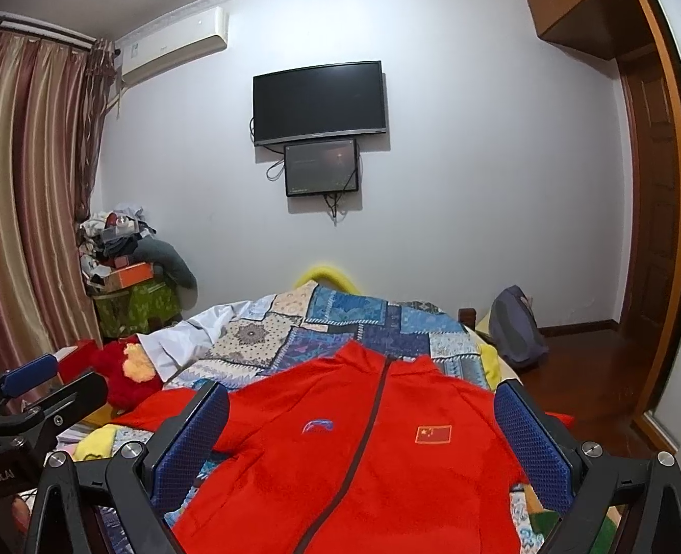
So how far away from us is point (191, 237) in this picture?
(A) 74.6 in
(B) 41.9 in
A
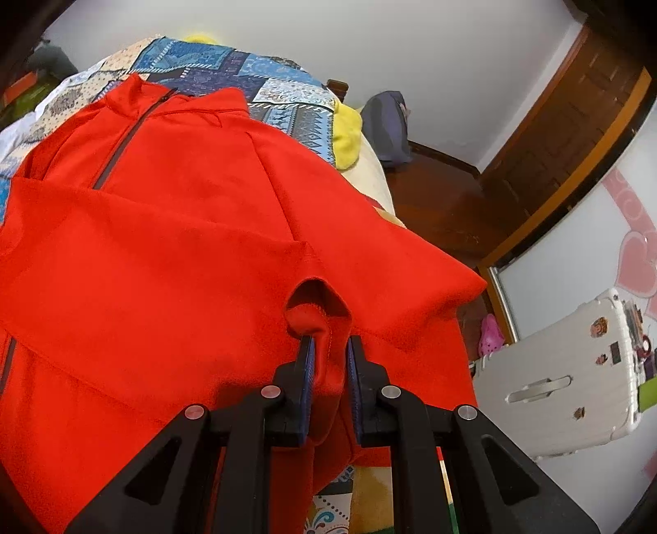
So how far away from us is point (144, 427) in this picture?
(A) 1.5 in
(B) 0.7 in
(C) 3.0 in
C
